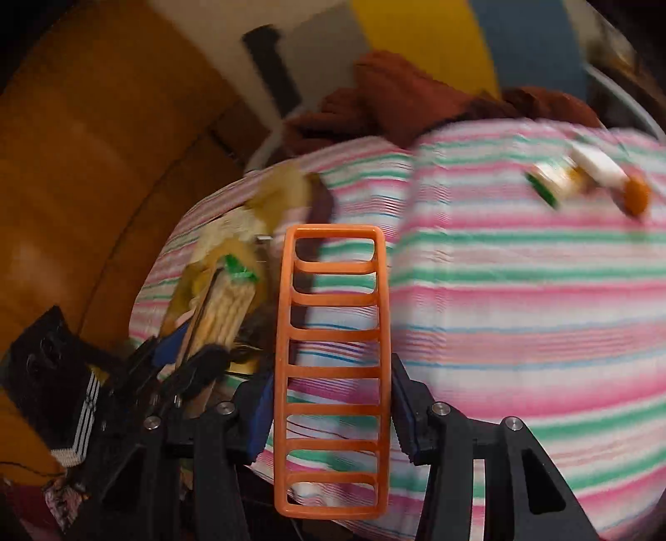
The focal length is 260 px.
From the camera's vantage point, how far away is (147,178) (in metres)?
0.792

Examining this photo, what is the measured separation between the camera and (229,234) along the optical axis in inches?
14.68

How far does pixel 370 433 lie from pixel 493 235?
224mm

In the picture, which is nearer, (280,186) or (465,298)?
(465,298)

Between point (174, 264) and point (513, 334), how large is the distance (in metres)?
0.772

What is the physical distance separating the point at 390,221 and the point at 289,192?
139mm

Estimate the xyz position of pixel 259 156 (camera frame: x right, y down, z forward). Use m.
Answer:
(-0.244, -0.459, 0.761)

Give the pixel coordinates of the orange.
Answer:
[637,198]

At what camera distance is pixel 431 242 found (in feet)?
0.827

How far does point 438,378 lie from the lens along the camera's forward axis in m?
0.188

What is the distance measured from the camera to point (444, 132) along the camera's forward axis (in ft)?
1.101

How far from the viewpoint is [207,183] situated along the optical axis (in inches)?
41.62

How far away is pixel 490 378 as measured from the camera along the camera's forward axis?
0.167 meters

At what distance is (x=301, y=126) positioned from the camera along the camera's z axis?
472 millimetres

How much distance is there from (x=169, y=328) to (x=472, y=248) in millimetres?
450

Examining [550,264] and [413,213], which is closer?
[550,264]

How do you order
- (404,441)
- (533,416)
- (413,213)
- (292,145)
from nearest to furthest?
(404,441) → (533,416) → (413,213) → (292,145)

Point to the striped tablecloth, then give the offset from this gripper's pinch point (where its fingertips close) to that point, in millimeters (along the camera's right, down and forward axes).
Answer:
(520,316), offset (161, -15, 47)

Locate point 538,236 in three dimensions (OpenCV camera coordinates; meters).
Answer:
(0.212, -0.056, 0.196)
